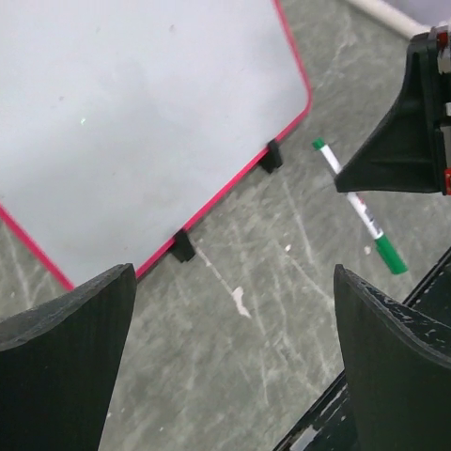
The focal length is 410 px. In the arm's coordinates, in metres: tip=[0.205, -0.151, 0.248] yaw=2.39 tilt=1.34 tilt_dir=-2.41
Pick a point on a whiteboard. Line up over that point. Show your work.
Whiteboard: at (100, 107)
Where the gripper would land: (144, 356)
Offset right in the picture ≈ -0.069 m
Offset up in the picture ≈ 0.169 m
Picture right, in the arm's axes = (cos(yaw), sin(yaw)) = (cos(2.39), sin(2.39)) = (-0.731, 0.683)
Picture up, in the arm's axes = (-sin(yaw), cos(yaw)) = (-0.683, -0.731)
Move = offset right × picture right + offset up × picture up = -0.069 × (-0.731, 0.683) + 0.169 × (-0.683, -0.731) = (-0.065, -0.171) m
Target = tip + move = (0.205, -0.151) + (-0.065, -0.171) = (0.140, -0.322) m
Length of the move = √((-0.065)² + (-0.171)²) = 0.183 m
Lined up already (within 0.02 m)? 0.183 ≥ 0.02, so no
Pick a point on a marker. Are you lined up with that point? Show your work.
Marker: at (384, 248)
Where the gripper would land: (144, 356)
Offset right in the picture ≈ 0.265 m
Offset up in the picture ≈ 0.141 m
Picture right, in the arm's axes = (cos(yaw), sin(yaw)) = (cos(2.39), sin(2.39)) = (-0.731, 0.683)
Picture up, in the arm's axes = (-sin(yaw), cos(yaw)) = (-0.683, -0.731)
Move = offset right × picture right + offset up × picture up = 0.265 × (-0.731, 0.683) + 0.141 × (-0.683, -0.731) = (-0.290, 0.078) m
Target = tip + move = (0.205, -0.151) + (-0.290, 0.078) = (-0.085, -0.073) m
Length of the move = √((-0.290)² + 0.078²) = 0.300 m
Lined up (within 0.02 m)? 0.300 ≥ 0.02, so no
